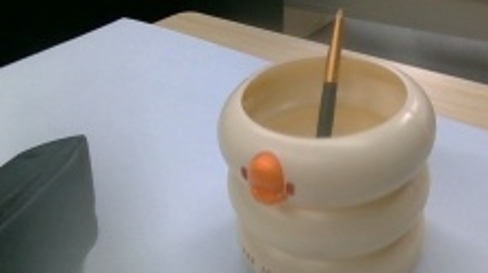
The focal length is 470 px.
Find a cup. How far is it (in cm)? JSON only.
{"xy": [328, 180], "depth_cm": 18.8}
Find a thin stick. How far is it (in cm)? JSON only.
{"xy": [332, 74], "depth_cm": 23.7}
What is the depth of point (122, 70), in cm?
49.5
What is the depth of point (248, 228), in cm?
23.7
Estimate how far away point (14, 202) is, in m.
0.066
